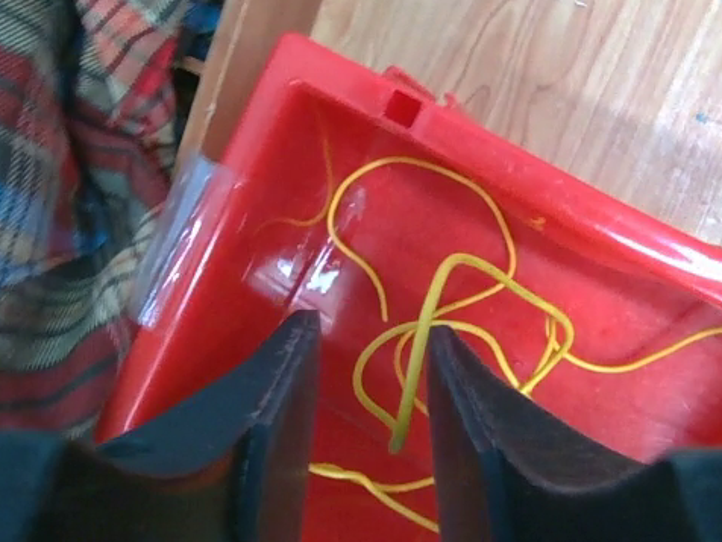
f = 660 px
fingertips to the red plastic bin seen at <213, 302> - 4.9 cm
